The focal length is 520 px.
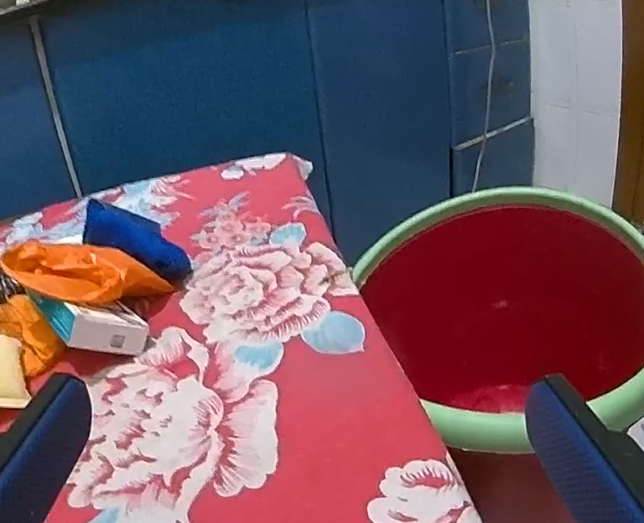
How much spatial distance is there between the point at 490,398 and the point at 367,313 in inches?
11.92

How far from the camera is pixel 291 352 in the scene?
27.5 cm

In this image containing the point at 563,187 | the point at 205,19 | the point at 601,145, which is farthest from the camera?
the point at 563,187

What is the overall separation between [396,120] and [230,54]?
422mm

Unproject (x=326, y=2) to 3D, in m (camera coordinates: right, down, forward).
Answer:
(0.010, -0.477, 0.866)

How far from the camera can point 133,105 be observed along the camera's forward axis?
734 mm

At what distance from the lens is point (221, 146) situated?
85.3 centimetres

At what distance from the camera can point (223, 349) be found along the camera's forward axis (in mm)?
283

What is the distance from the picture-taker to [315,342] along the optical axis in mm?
280

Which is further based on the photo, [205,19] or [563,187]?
[563,187]

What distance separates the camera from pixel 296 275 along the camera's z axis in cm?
33.8

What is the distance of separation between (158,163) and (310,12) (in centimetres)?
38.6

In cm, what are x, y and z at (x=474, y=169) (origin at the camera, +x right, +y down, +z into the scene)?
(40.2, -23.9, 130.4)

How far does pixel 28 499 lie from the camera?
0.08 m

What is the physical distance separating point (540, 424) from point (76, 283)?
10.22 inches

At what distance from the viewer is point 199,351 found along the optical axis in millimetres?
283

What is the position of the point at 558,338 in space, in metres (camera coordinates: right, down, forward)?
(0.228, 0.076, 0.456)

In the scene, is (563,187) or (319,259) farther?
(563,187)

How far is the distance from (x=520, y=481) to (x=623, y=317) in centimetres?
18.7

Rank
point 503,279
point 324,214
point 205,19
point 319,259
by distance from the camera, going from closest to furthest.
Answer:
point 319,259, point 503,279, point 205,19, point 324,214

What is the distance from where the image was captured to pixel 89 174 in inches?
28.79

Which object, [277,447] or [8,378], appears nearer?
[277,447]

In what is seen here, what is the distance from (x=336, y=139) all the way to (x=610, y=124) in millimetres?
812
